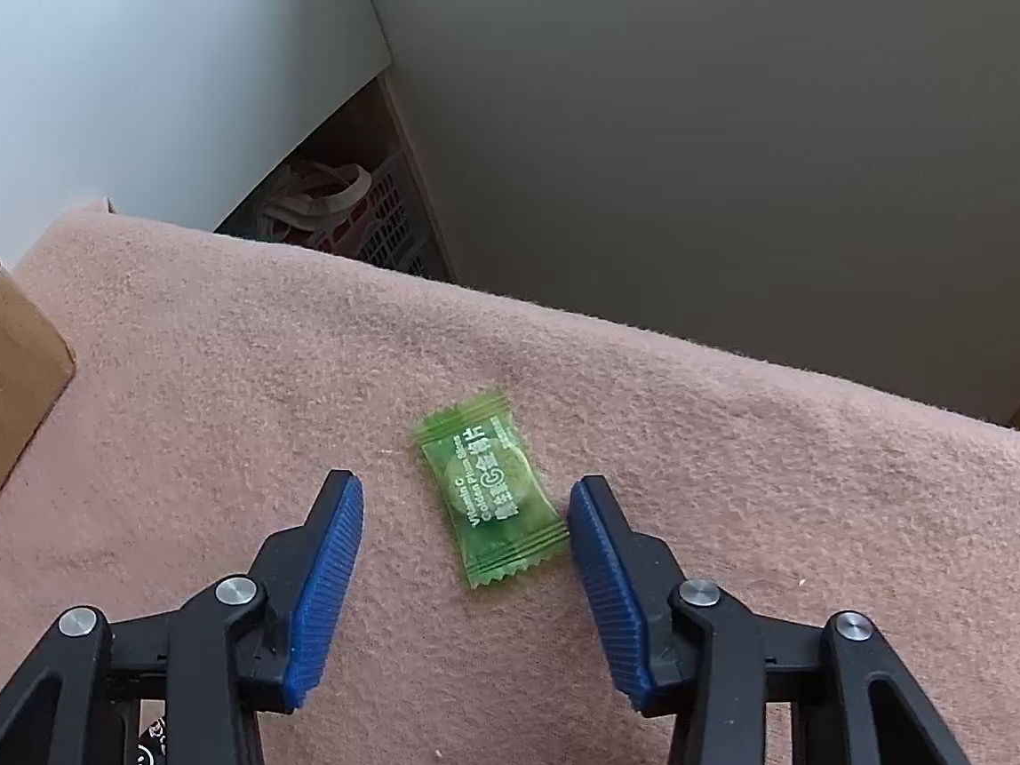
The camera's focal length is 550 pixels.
The camera depth at the green candy packet is 0.129 m.
The camera depth at the pink basket is 0.722 m.
The real width of the green candy packet is roughly 0.024 m.
The direct distance between the pink basket seen at column 359, row 214 and the green candy packet seen at column 490, row 500 works out to 0.648 m.
